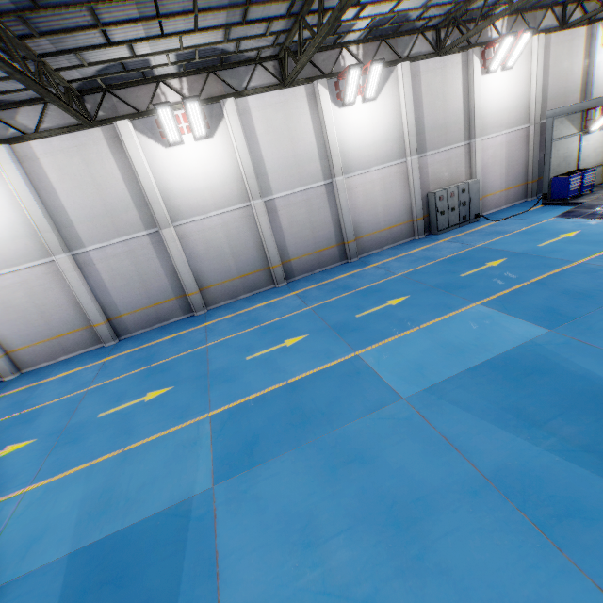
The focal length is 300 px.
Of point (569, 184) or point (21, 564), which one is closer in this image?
point (21, 564)

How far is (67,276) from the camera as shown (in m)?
11.9

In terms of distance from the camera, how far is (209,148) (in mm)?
12289

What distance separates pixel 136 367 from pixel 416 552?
390 inches

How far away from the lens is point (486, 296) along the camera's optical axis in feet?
29.9

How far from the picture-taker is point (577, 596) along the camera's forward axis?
3.15m

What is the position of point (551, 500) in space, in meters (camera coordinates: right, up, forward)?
(3.30, -2.63, 3.97)

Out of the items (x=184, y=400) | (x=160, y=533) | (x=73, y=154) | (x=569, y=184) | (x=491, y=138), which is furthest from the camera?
(x=491, y=138)

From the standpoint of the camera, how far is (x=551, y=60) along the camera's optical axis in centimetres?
1580

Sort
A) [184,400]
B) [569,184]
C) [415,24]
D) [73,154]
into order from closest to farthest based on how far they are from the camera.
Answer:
[184,400] → [73,154] → [415,24] → [569,184]

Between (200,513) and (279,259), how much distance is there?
10.9m

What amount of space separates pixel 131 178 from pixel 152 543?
11.9m

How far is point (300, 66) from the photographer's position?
418 inches

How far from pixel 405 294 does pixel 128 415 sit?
9.26 meters

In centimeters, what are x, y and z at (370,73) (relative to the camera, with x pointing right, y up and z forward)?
(284, 937, 1237)

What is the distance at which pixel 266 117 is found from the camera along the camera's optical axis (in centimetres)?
1257

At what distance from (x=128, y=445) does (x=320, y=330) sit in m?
5.90

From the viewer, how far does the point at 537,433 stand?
191 inches

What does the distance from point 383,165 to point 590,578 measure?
15.0 meters

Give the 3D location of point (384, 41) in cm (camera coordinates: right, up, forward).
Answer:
(362, 1128, 1310)

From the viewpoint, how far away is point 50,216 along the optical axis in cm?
1138

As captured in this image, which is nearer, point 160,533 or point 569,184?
point 160,533
